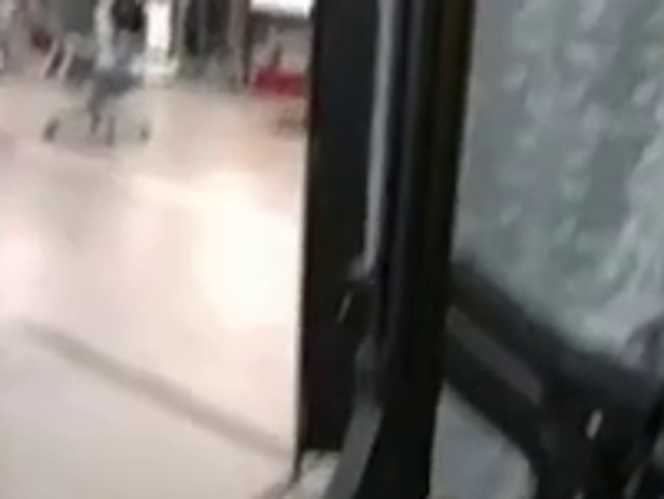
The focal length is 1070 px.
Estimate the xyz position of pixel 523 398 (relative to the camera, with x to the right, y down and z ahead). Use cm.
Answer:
(15.5, 11.9, 85.4)

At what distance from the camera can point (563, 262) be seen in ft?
8.494

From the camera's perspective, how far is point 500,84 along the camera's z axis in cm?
265.9

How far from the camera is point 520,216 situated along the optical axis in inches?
104.82

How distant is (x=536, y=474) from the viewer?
2.764 feet

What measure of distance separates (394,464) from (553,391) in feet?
0.887

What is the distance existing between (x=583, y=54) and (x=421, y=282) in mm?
2059

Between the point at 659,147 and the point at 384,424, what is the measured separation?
198.4cm

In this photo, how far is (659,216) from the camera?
2425 mm

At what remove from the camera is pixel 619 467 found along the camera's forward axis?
79.5cm

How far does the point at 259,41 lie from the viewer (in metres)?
4.382

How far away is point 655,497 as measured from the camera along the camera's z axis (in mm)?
776

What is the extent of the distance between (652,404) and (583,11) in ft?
6.127

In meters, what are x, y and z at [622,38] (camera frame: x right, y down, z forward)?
(0.663, -0.486, 2.427)

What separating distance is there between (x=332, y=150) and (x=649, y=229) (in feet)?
2.470

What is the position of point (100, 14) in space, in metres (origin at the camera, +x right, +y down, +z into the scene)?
(-0.816, -0.854, 4.366)

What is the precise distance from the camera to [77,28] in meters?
4.377

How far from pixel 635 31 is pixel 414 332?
200.5cm
